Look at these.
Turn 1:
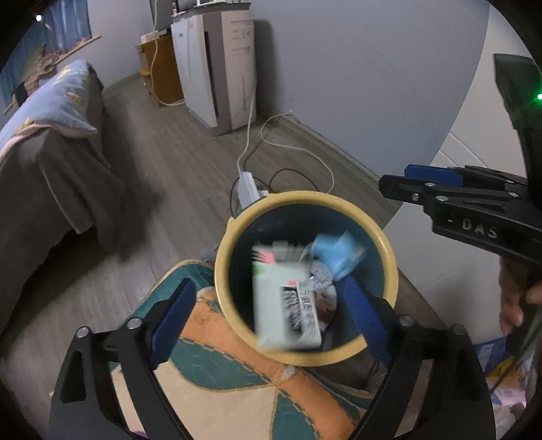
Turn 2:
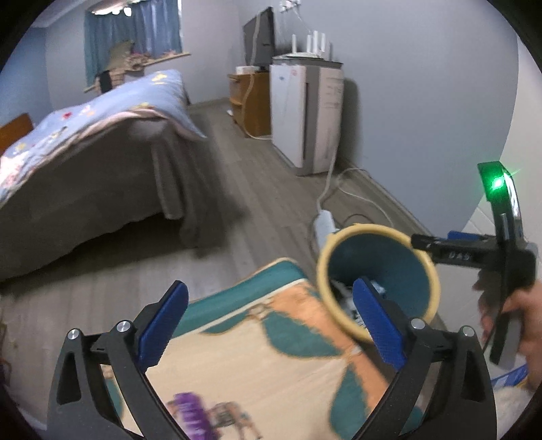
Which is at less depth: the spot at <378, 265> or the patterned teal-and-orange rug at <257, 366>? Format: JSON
{"result": "patterned teal-and-orange rug at <257, 366>"}
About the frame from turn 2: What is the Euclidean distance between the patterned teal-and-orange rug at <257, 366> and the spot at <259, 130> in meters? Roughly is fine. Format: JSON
{"result_m": 1.51}
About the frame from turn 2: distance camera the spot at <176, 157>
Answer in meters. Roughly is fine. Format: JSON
{"result_m": 0.56}
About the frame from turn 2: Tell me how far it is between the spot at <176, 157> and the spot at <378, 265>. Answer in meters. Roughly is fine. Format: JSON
{"result_m": 0.64}
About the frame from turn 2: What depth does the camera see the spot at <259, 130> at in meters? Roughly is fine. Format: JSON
{"result_m": 1.46}
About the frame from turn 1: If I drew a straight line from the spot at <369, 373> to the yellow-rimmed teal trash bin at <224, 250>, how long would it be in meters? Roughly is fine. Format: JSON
{"result_m": 0.47}
